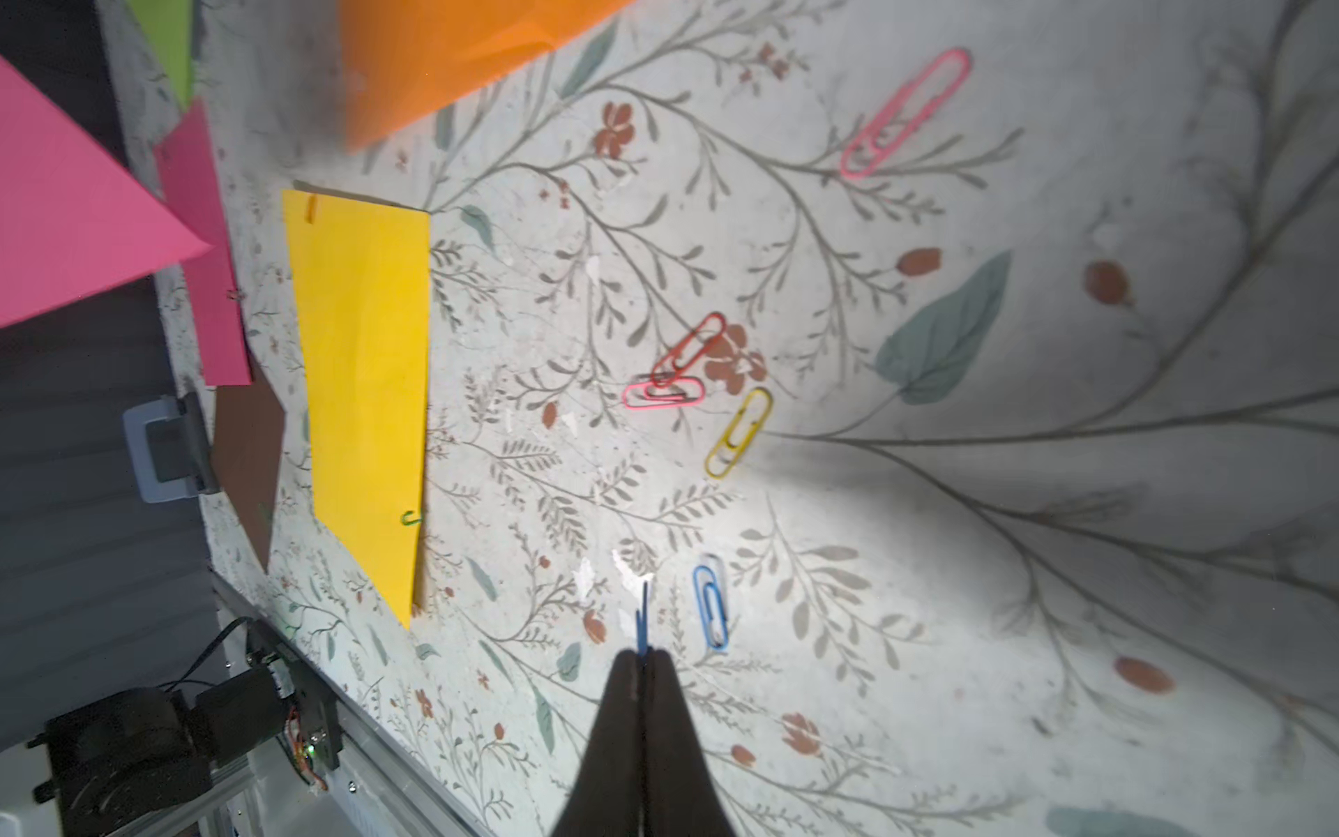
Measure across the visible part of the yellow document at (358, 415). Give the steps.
Real size ≈ 20.5 cm
Opposite edges: (356, 200), (360, 565)
Size in the image = sqrt((360 - 356)^2 + (565 - 200)^2) = 365 px
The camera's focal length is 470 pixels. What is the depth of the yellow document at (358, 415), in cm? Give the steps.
Distance = focal length * real size / size in the image = 470 * 20.5 / 365 = 26.4 cm
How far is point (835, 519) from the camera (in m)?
0.122
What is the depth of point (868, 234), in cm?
10.7
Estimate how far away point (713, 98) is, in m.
0.123
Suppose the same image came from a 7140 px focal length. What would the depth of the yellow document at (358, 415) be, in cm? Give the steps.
Distance = focal length * real size / size in the image = 7140 * 20.5 / 365 = 401.0 cm
